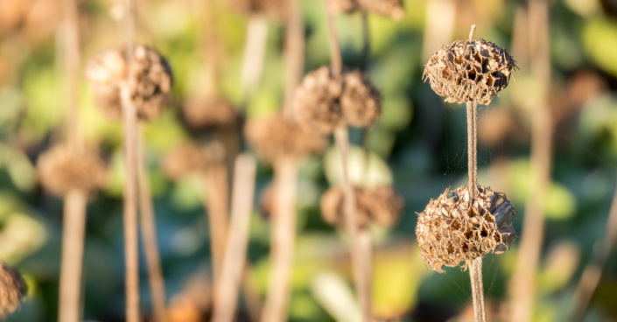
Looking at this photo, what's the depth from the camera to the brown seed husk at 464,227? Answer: Roughly 39.0 centimetres.
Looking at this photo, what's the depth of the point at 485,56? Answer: Roughly 38.5 centimetres.
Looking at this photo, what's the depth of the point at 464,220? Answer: Roughly 38.9 centimetres.
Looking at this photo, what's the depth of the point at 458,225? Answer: Roughly 39.2 centimetres.
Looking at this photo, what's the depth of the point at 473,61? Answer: Roughly 38.5 centimetres.
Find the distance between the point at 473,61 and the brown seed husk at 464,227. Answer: Best guess: 6.5 centimetres.
